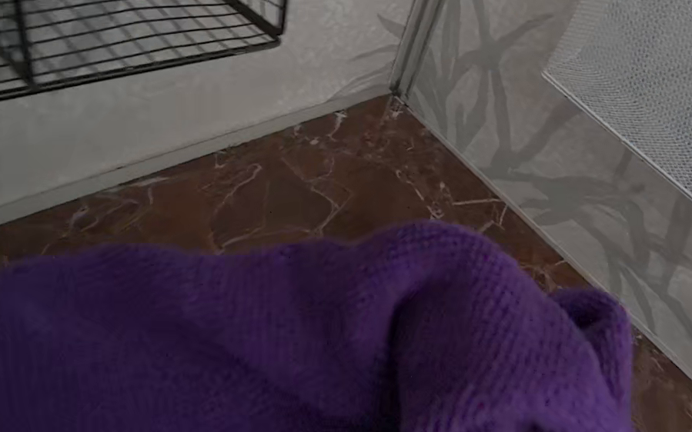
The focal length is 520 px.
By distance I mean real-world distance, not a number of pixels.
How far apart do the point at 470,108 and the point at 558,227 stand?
8.64 inches

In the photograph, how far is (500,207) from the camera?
2.298ft

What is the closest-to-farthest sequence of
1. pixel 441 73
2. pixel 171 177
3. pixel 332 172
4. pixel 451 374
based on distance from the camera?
pixel 451 374, pixel 171 177, pixel 332 172, pixel 441 73

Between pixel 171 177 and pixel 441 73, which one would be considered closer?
pixel 171 177

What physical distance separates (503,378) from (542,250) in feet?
2.11

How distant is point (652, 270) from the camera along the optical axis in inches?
25.33

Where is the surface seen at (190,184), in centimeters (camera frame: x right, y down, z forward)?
(-15.7, -3.5, 60.8)

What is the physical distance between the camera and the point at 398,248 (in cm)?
8.3

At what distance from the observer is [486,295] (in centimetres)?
7.4

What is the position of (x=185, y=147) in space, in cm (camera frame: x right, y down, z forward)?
(-17.1, -7.6, 64.1)

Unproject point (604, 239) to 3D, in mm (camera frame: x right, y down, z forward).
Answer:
(369, 34, 683)

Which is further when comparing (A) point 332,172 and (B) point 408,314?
(A) point 332,172

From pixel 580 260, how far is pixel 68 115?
0.64m

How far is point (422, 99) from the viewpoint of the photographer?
0.85 metres

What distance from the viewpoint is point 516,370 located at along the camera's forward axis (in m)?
0.07

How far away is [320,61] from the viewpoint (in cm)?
71.7

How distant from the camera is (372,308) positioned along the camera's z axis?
0.08m

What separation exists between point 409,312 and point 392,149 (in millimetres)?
649

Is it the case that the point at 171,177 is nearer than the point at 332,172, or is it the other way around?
the point at 171,177

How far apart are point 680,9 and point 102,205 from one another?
0.62 metres

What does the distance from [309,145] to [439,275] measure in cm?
61.8

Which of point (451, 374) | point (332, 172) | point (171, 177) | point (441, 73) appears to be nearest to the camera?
point (451, 374)

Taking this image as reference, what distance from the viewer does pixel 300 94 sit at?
742mm
